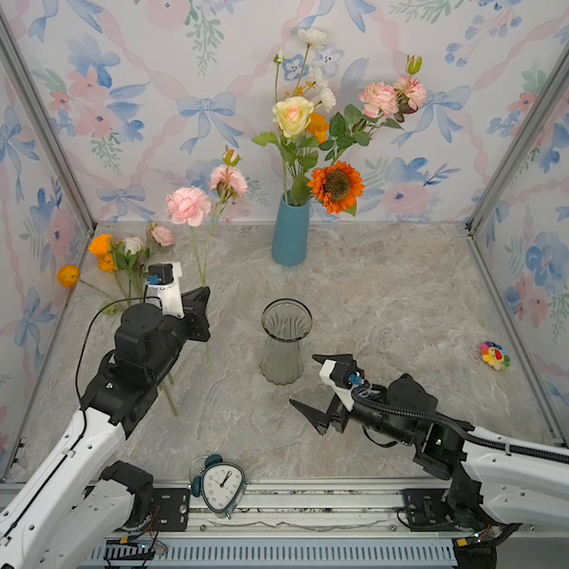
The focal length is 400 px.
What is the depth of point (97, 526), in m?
0.561
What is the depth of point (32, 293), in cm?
96.5
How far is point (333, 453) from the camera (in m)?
0.828
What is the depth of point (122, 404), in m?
0.530
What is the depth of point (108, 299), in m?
1.058
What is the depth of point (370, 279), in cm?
110.7
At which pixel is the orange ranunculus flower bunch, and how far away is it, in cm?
(101, 246), 111.6 cm
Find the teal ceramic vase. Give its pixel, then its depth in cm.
(290, 233), 109.0 cm
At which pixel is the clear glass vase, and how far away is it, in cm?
(282, 353), 90.9 cm
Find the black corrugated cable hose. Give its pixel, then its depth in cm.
(452, 423), 52.0 cm
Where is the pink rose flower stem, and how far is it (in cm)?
(168, 238), 114.7 cm
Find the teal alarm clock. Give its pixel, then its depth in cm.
(220, 484), 75.2 cm
